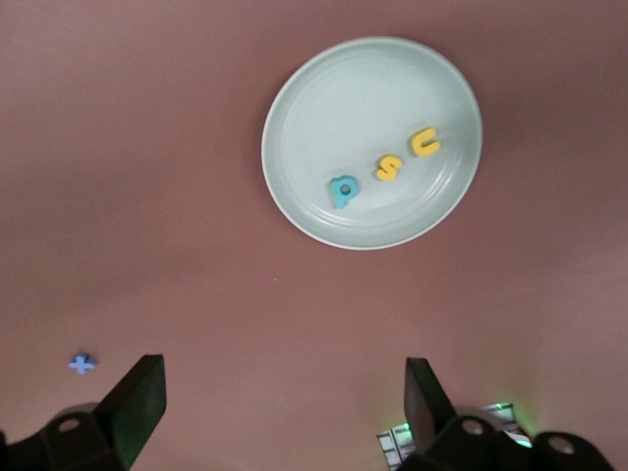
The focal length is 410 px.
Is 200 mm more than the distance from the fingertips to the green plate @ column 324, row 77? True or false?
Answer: False.
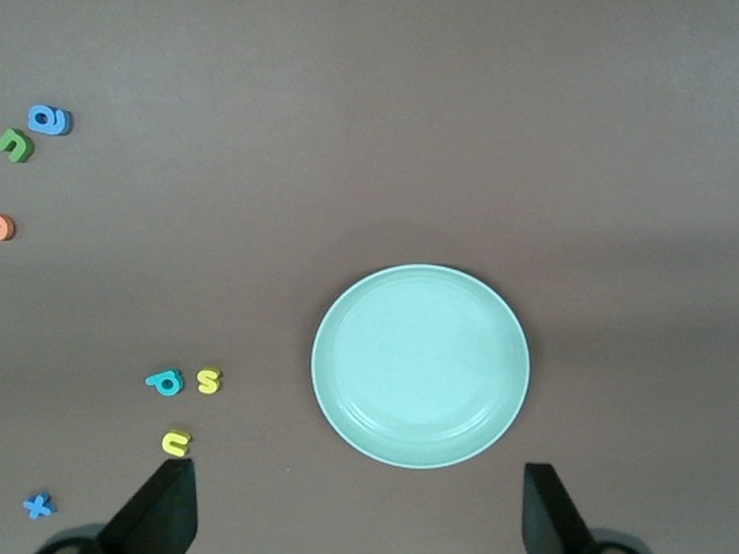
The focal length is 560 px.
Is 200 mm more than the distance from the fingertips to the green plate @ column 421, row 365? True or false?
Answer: False.
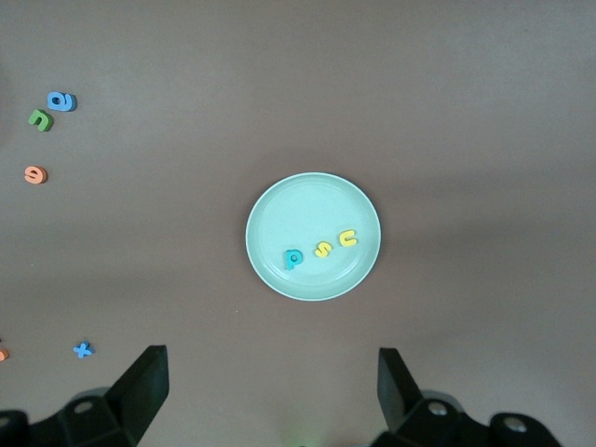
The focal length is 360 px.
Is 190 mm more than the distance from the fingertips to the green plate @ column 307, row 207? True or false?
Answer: False.
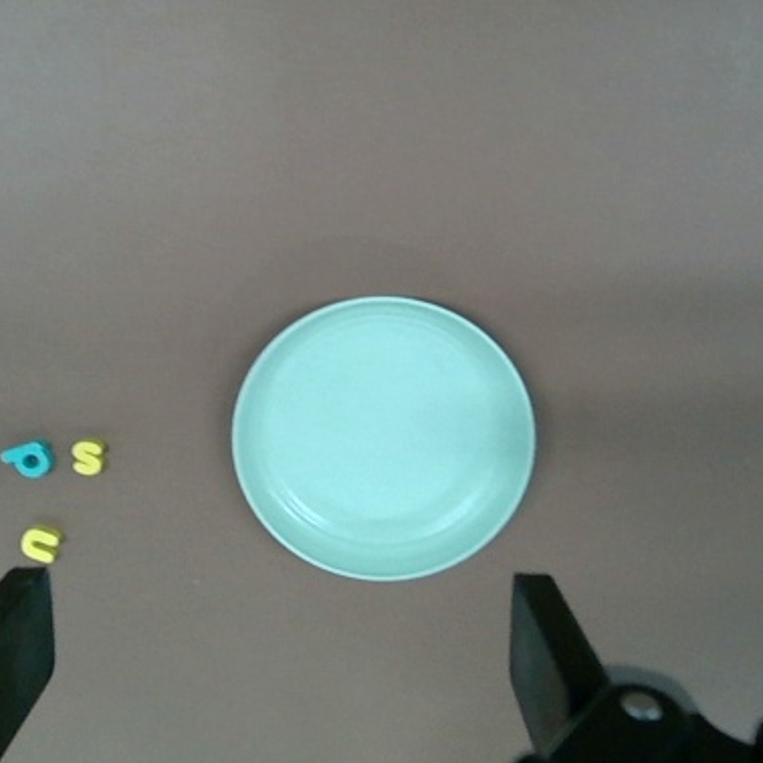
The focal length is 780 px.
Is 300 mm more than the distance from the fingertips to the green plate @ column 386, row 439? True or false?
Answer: False.
